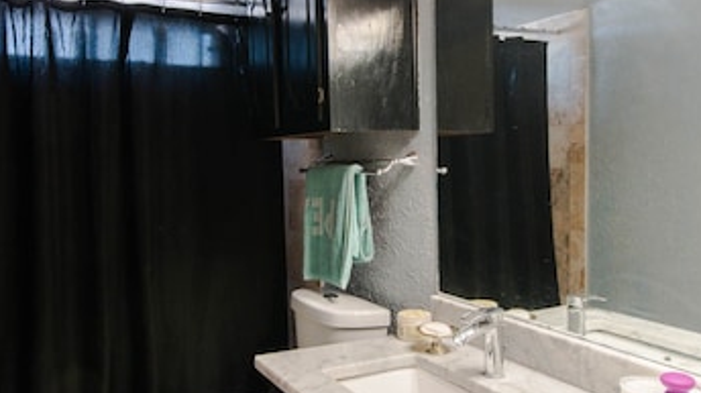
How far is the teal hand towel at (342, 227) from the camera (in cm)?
192.7
